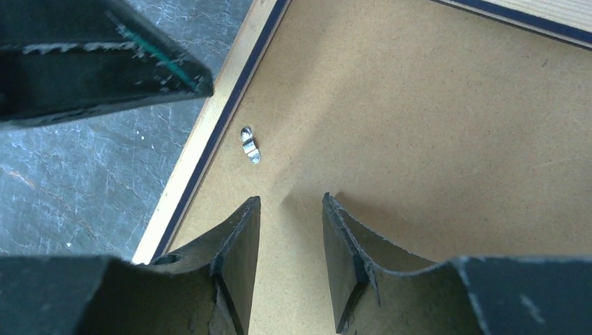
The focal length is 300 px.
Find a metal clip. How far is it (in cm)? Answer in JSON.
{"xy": [249, 146], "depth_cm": 18.2}
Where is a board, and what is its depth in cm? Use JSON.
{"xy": [414, 108], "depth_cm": 14.3}
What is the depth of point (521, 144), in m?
0.125
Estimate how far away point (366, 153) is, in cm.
15.2
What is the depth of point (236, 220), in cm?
10.7
